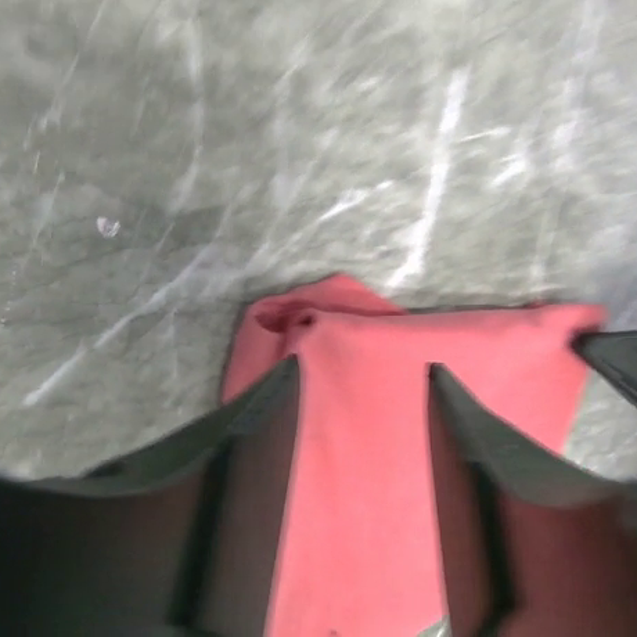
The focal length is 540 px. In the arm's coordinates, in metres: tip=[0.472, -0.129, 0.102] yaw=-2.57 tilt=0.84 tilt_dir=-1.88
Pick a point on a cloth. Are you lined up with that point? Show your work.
Cloth: pixel (356, 564)
Spot straight below the gripper: (220, 286)
Offset right in the picture ≈ 0.048 m
Offset up in the picture ≈ -0.163 m
Picture right, in the arm's axes = (cos(yaw), sin(yaw)) = (cos(-2.57), sin(-2.57)) = (-0.841, -0.541)
Picture up, in the arm's axes = (-sin(yaw), cos(yaw)) = (0.541, -0.841)
Move = offset right × picture right + offset up × picture up = 0.048 × (-0.841, -0.541) + (-0.163) × (0.541, -0.841) = (-0.129, 0.111) m
New position = tip + move = (0.472, -0.129) + (-0.129, 0.111) = (0.343, -0.018) m
Distance to move = √((-0.129)² + 0.111²) = 0.170 m
Lined up (within 0.02 m)? 0.170 ≥ 0.02, so no
